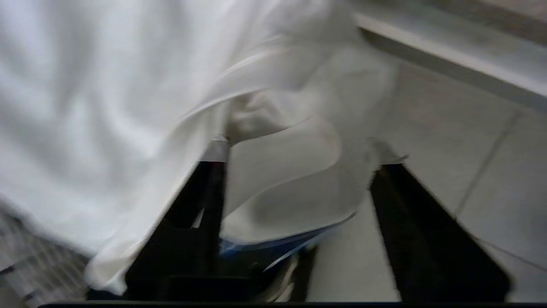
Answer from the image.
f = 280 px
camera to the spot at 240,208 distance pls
Somewhere near 12.1 centimeters.
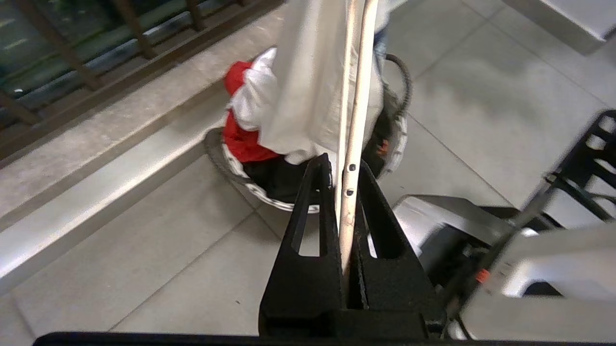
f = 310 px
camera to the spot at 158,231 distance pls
Somewhere near 86.6 centimeters.
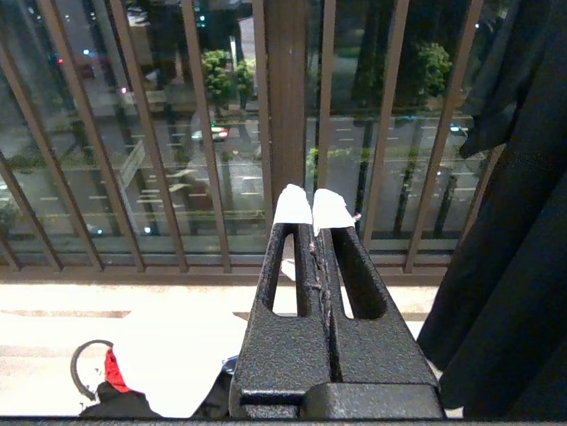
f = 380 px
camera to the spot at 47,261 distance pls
Somewhere near 113.5 centimeters.
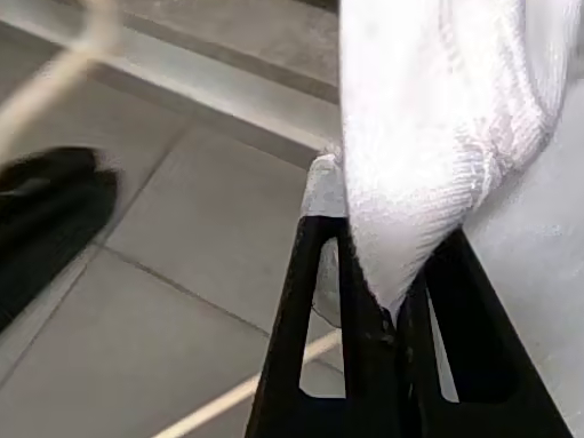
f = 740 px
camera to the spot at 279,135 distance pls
Somewhere near 107.5 centimeters.
